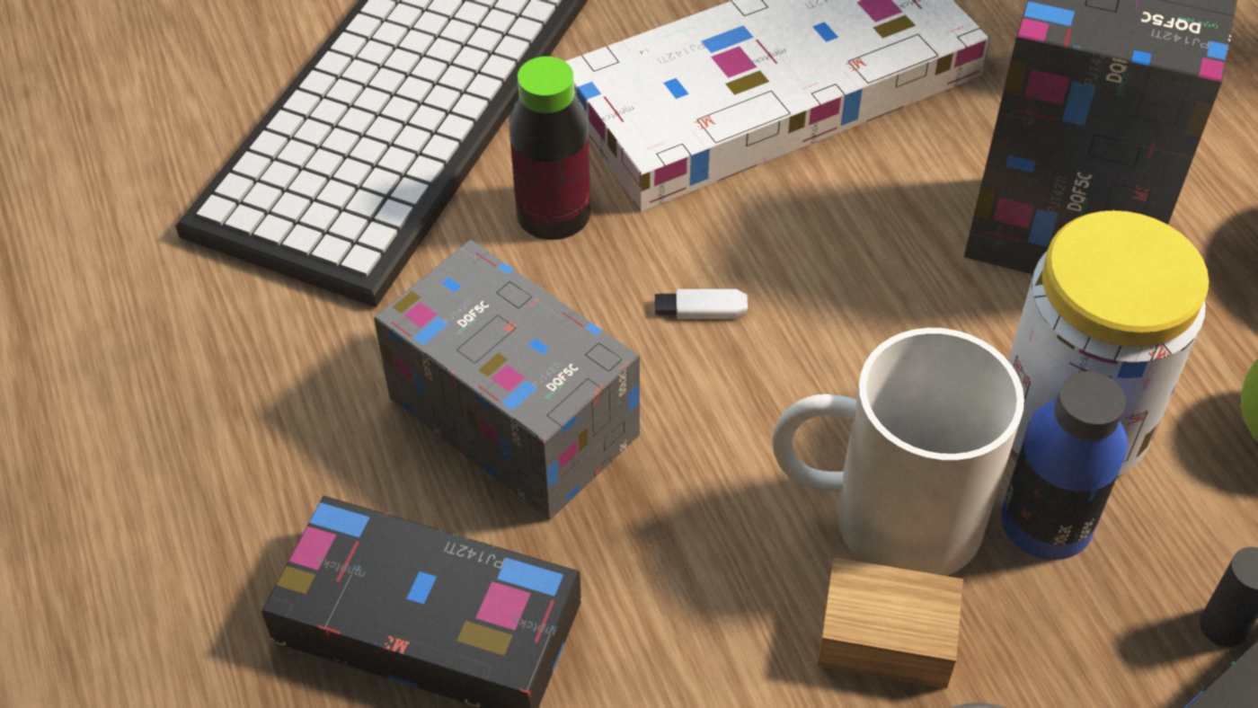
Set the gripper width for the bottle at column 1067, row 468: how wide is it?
45 mm

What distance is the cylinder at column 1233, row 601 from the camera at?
776 mm

